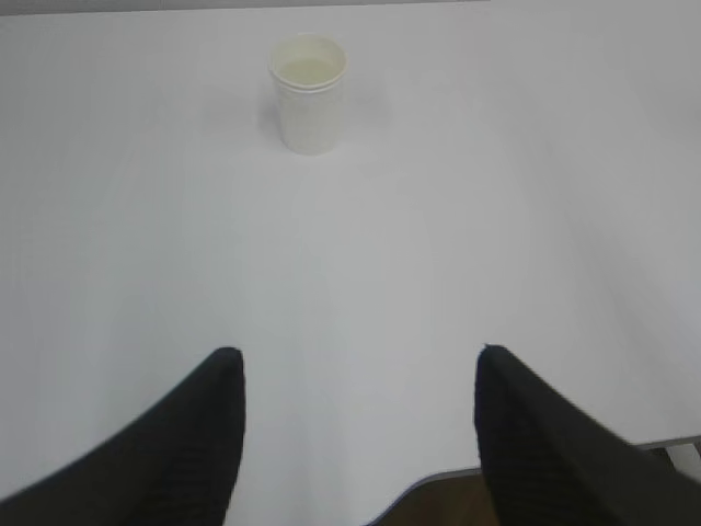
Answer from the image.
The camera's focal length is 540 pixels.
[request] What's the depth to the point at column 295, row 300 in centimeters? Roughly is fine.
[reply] 41
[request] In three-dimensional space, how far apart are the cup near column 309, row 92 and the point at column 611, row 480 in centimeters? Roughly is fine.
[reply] 41
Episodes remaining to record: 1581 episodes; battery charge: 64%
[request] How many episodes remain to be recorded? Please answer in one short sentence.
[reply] There are 1581 episodes remaining to be recorded.
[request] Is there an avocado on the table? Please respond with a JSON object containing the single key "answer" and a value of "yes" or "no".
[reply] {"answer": "no"}
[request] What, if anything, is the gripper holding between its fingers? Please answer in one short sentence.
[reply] The gripper is holding nothing.
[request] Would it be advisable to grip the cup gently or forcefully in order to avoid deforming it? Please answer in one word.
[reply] Gently
